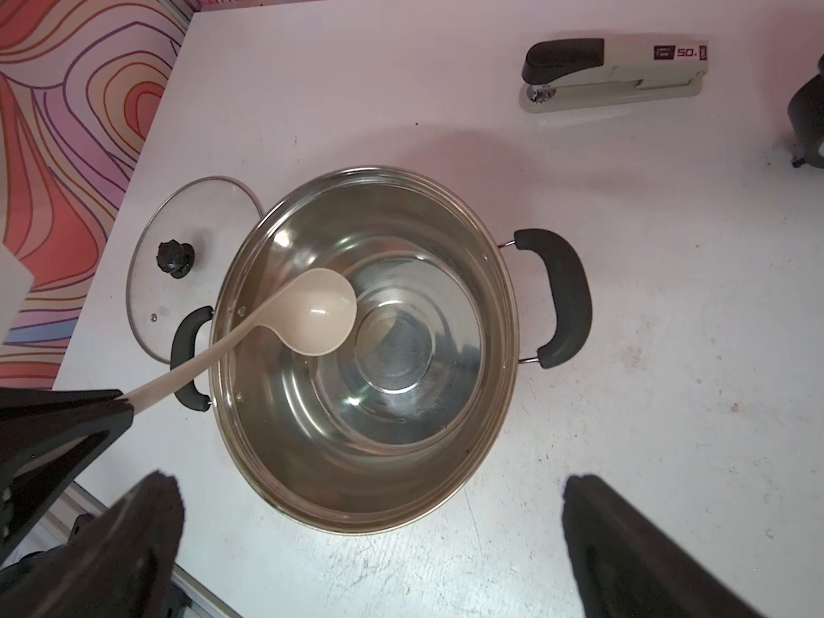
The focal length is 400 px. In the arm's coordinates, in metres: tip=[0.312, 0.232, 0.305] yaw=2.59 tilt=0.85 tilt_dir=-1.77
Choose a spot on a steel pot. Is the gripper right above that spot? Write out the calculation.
Steel pot: pixel (360, 431)
Where the gripper would land: (482, 446)
Gap right in the picture ≈ -0.137 m
Gap up in the picture ≈ 0.001 m
Picture right, in the arm's axes = (cos(yaw), sin(yaw)) = (cos(2.59), sin(2.59)) = (-0.852, 0.524)
Picture up, in the arm's axes = (-sin(yaw), cos(yaw)) = (-0.524, -0.852)
Move = gap right · picture right + gap up · picture up = -0.137 · (-0.852, 0.524) + 0.001 · (-0.524, -0.852) = (0.116, -0.073) m
Goal = tip + move = (0.312, 0.232) + (0.116, -0.073) = (0.428, 0.159) m
Length of the move = √(0.116² + (-0.073)²) = 0.137 m
Lined up (within 0.02 m)? 0.137 ≥ 0.02, so no
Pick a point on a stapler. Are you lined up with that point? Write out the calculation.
Stapler: pixel (586, 72)
Where the gripper would land: (482, 446)
Gap right in the picture ≈ 0.104 m
Gap up in the picture ≈ 0.293 m
Picture right, in the arm's axes = (cos(yaw), sin(yaw)) = (cos(2.59), sin(2.59)) = (-0.852, 0.524)
Picture up, in the arm's axes = (-sin(yaw), cos(yaw)) = (-0.524, -0.852)
Move = gap right · picture right + gap up · picture up = 0.104 · (-0.852, 0.524) + 0.293 · (-0.524, -0.852) = (-0.242, -0.195) m
Goal = tip + move = (0.312, 0.232) + (-0.242, -0.195) = (0.070, 0.037) m
Length of the move = √((-0.242)² + (-0.195)²) = 0.311 m
Lined up (within 0.02 m)? 0.311 ≥ 0.02, so no
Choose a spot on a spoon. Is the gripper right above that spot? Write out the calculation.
Spoon: pixel (309, 312)
Where the gripper would land: (482, 446)
Gap right in the picture ≈ -0.159 m
Gap up in the picture ≈ 0.100 m
Picture right, in the arm's axes = (cos(yaw), sin(yaw)) = (cos(2.59), sin(2.59)) = (-0.852, 0.524)
Picture up, in the arm's axes = (-sin(yaw), cos(yaw)) = (-0.524, -0.852)
Move = gap right · picture right + gap up · picture up = -0.159 · (-0.852, 0.524) + 0.100 · (-0.524, -0.852) = (0.083, -0.169) m
Goal = tip + move = (0.312, 0.232) + (0.083, -0.169) = (0.395, 0.063) m
Length of the move = √(0.083² + (-0.169)²) = 0.188 m
Lined up (within 0.02 m)? 0.188 ≥ 0.02, so no
